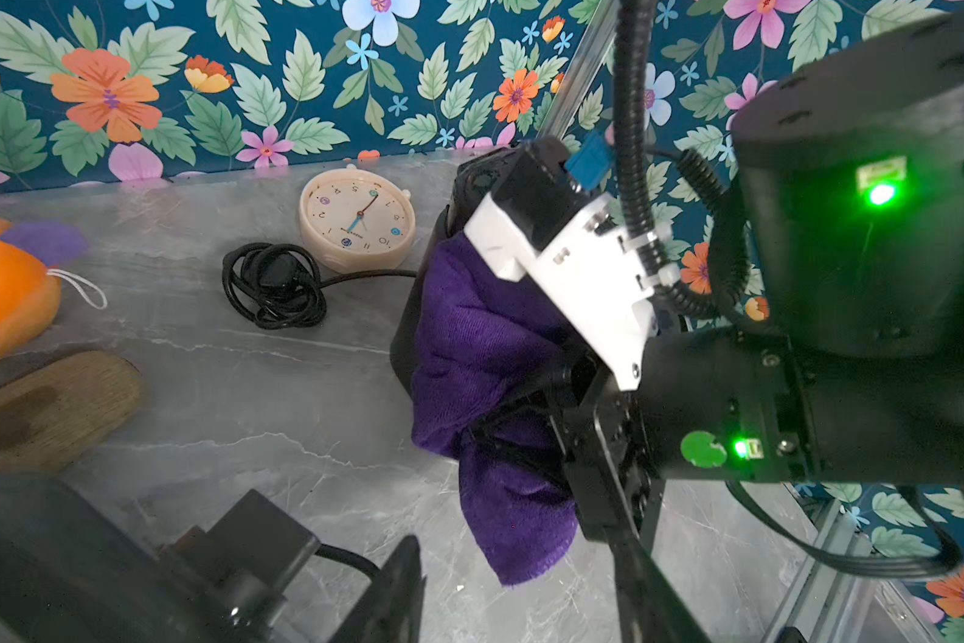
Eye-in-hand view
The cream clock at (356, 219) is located 45.0 cm from the end effector's fingertips.
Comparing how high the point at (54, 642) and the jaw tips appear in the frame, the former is lower.
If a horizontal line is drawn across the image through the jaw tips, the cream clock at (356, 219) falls above it.
